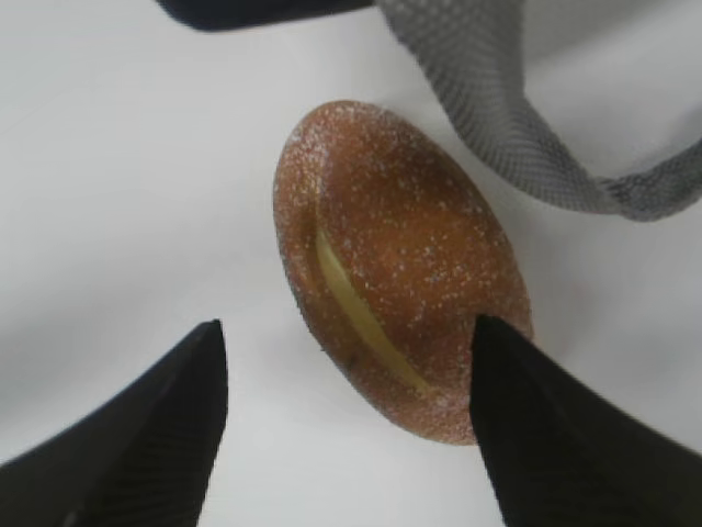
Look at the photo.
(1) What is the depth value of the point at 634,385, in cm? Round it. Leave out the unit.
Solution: 21
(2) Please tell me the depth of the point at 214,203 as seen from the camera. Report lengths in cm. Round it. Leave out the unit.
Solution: 21
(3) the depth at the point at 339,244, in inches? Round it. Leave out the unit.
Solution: 6
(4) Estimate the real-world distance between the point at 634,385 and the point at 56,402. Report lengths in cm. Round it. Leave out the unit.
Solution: 22
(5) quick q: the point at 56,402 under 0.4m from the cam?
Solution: yes
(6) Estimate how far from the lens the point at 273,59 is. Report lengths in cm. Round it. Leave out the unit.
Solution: 22
